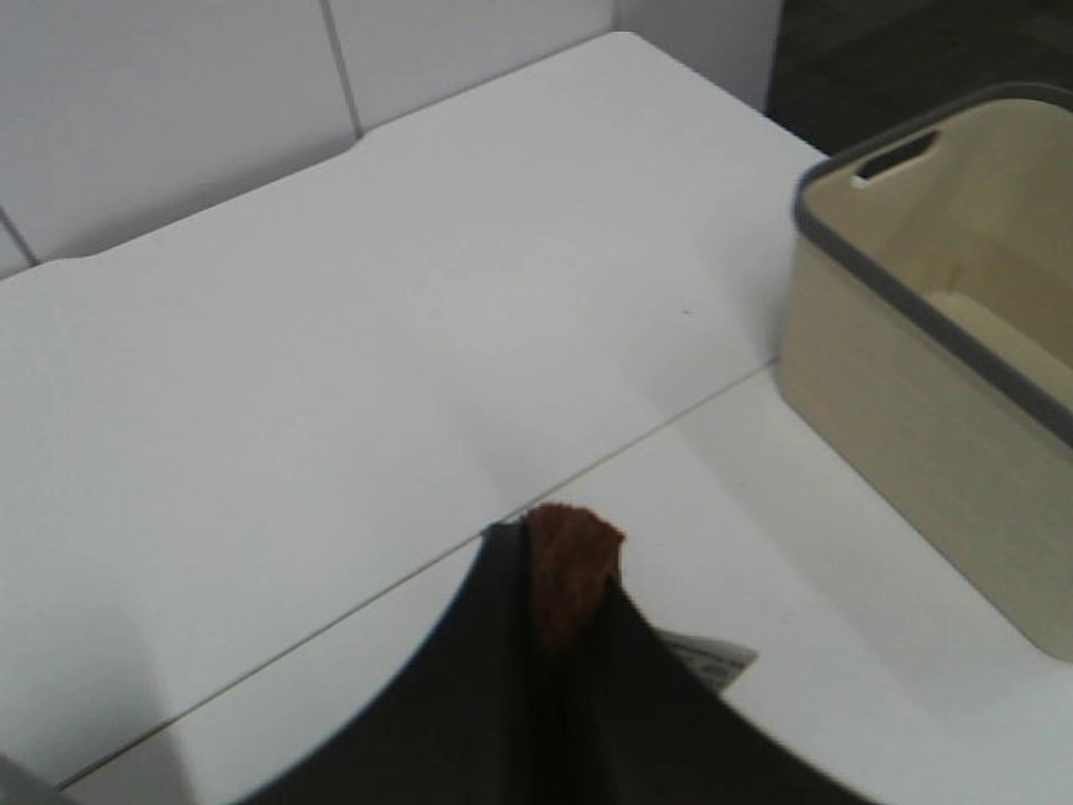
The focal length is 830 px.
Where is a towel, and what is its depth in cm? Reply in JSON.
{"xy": [570, 587], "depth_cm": 9.6}
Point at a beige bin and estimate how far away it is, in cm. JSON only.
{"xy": [939, 386], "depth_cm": 53.8}
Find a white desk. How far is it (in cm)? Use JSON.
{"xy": [337, 353], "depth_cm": 82.2}
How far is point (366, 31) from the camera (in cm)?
102.4
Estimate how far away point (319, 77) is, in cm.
103.9
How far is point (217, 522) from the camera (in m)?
0.707
